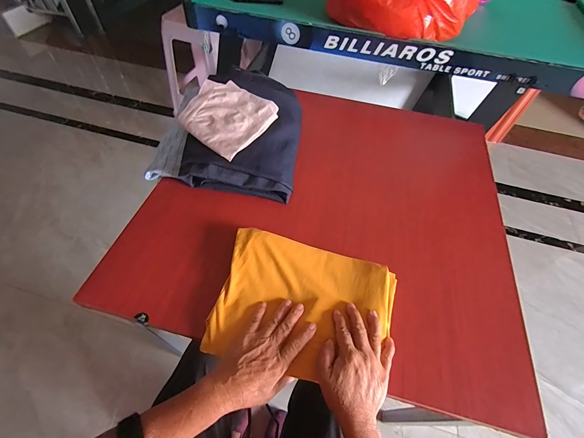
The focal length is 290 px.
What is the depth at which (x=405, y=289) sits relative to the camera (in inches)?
19.17

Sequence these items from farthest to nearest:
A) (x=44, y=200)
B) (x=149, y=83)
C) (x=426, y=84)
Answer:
(x=149, y=83)
(x=426, y=84)
(x=44, y=200)

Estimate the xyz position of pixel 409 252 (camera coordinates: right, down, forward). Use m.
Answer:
(0.215, 0.061, 0.529)

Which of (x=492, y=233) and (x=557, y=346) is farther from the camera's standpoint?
(x=557, y=346)

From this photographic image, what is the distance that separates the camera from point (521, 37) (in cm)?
83.2

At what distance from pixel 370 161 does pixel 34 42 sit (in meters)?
2.630

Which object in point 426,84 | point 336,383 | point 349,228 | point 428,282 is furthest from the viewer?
point 426,84

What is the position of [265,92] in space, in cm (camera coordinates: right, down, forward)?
(-6.0, -29.4, 66.9)

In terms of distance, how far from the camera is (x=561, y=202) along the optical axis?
4.546 ft

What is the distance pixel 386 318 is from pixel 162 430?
325 millimetres

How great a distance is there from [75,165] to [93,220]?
1.157 ft

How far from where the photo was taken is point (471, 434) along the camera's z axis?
32.35 inches

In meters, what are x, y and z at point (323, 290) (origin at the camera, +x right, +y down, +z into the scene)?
(0.050, 0.115, 0.464)

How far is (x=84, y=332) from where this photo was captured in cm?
89.9

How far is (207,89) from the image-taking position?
23.65 inches

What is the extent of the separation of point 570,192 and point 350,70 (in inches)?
48.81

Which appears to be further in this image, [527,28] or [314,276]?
[527,28]

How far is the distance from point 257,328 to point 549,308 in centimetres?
119.1

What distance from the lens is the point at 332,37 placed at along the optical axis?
818mm

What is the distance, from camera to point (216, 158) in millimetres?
560

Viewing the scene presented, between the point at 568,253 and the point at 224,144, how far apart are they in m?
1.534

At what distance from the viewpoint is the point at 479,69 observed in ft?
2.561
